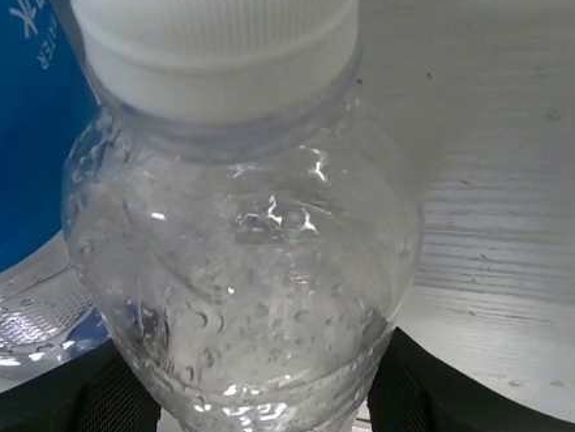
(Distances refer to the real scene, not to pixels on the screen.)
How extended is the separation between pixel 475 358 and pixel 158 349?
0.14 metres

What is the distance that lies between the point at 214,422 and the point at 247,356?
18 mm

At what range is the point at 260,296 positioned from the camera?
88 mm

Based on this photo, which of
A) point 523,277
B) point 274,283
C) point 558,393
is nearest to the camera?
point 274,283

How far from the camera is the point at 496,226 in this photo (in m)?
0.12

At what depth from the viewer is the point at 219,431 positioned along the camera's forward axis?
99mm

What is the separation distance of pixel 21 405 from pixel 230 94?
0.06 meters

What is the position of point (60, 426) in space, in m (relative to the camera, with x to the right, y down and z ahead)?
(-0.033, 0.031, 0.072)

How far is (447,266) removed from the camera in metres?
0.14

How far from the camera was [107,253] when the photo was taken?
91 mm

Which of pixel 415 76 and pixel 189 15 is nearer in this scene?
pixel 189 15

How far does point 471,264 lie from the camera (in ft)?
0.45

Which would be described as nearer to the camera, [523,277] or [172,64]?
[172,64]

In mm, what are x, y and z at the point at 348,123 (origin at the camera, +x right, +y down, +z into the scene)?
(13, -19, 106)

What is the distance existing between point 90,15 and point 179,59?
1.2 centimetres

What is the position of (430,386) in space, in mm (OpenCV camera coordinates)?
(24, 29, 85)

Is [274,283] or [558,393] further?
[558,393]

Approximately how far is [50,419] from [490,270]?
4.45 inches

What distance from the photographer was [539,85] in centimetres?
9.0

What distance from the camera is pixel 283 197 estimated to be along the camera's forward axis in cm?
8.9

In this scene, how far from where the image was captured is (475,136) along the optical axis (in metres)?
0.10

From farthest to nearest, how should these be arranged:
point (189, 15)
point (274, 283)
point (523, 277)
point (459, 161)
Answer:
point (523, 277)
point (459, 161)
point (274, 283)
point (189, 15)

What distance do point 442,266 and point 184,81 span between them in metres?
0.10
